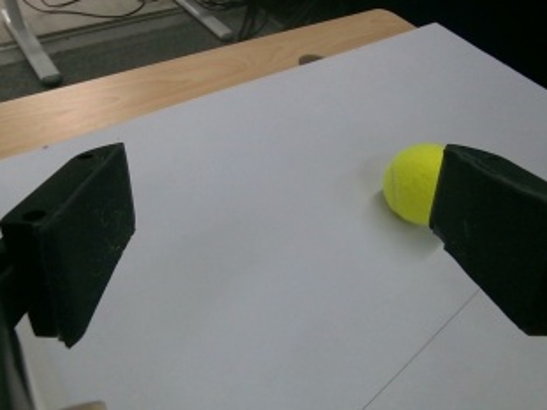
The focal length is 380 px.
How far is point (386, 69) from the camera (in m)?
0.495
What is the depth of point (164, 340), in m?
0.238
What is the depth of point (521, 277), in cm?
7.6
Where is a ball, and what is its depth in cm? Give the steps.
Pixel: (412, 180)
Edge pixels: (402, 218), (417, 145)
Size in pixels = √((417 - 402)² + (218 - 145)²) = 75 px
Real size ≈ 5.9 cm
Depth = focal length × real size / size in pixels = 380 × 5.9 / 75 = 29.9 cm
